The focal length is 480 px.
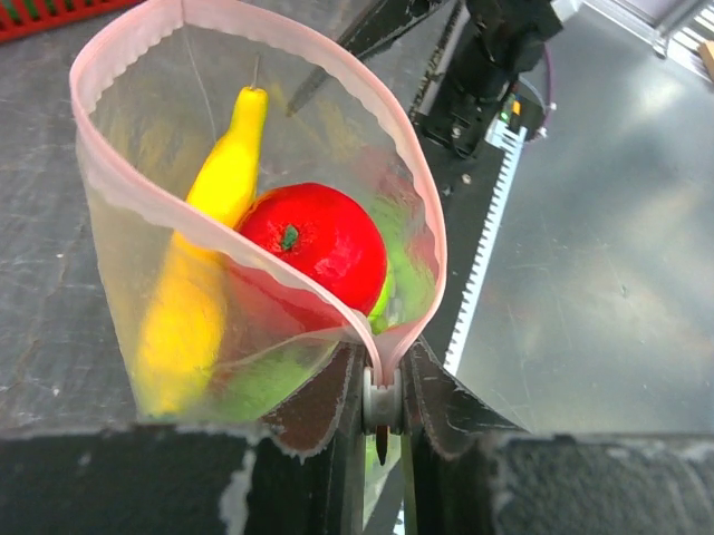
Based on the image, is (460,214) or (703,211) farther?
(703,211)

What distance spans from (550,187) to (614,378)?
22.3 centimetres

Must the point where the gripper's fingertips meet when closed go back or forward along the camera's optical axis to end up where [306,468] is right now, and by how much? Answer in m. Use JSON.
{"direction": "back", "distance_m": 0.108}

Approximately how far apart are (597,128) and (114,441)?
0.678 metres

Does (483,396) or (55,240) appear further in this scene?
(483,396)

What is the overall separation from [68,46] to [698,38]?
86.1cm

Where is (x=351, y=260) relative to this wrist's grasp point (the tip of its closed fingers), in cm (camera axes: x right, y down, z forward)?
(-1.0, -2.2, 5.0)

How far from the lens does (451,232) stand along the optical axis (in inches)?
19.38

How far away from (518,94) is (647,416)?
0.398 meters

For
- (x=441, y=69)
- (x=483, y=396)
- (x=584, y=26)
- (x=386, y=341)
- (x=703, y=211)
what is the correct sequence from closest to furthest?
1. (x=386, y=341)
2. (x=483, y=396)
3. (x=441, y=69)
4. (x=703, y=211)
5. (x=584, y=26)

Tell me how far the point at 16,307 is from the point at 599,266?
21.81 inches

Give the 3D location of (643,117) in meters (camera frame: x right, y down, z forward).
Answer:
(0.390, -0.205, 0.629)

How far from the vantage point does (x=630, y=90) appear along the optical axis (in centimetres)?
63.9

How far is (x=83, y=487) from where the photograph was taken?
0.106 ft

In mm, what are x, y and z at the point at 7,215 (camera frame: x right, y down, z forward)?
(-273, -41, 393)

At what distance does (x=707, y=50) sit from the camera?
2.302ft

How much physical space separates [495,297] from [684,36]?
0.587 metres

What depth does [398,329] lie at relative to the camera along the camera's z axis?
0.135 meters

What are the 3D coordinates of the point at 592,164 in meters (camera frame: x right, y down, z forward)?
(0.292, -0.128, 0.577)

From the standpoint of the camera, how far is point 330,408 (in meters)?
0.084

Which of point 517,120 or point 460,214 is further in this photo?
point 517,120

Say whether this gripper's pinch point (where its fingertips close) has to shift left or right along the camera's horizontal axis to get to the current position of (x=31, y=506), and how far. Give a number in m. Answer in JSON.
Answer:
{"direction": "left", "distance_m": 0.029}

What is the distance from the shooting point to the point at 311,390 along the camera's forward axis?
0.093 meters

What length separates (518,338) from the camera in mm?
475

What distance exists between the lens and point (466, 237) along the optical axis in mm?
495

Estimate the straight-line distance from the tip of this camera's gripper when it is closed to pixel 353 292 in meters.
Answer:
0.052

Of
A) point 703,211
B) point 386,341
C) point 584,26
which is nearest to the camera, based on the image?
point 386,341
